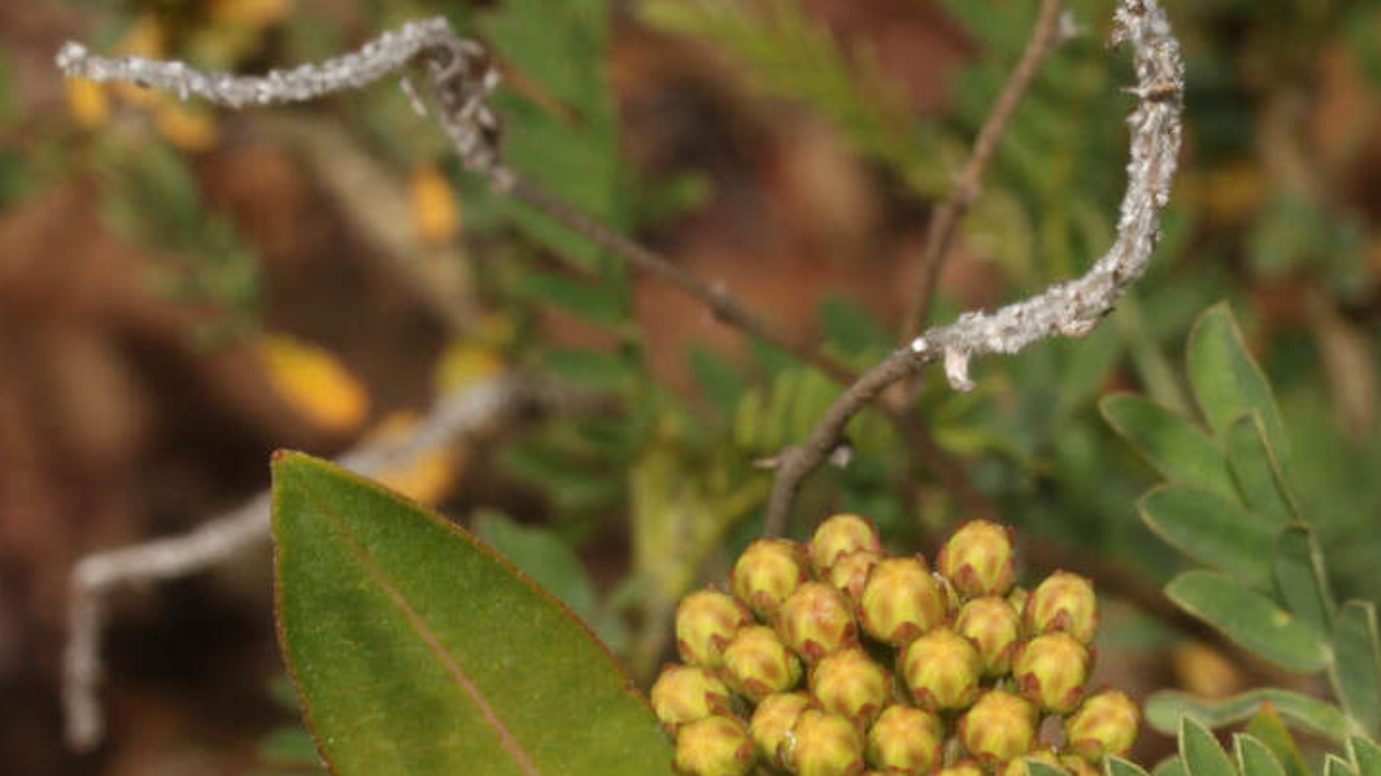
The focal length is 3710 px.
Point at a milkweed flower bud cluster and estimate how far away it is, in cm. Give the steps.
Pixel: (888, 692)
Opposite edges: (652, 684), (1139, 707)
Apparent size = √((1139 − 652)² + (707 − 684)²) = 488 px
Physical size ≈ 3.0 cm
Distance from the camera = focal length × physical size / apparent size = 3710 × 3.0 / 488 = 22.8 cm
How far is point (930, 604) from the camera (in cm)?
22.4
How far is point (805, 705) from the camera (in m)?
0.224
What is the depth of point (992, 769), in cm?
22.6
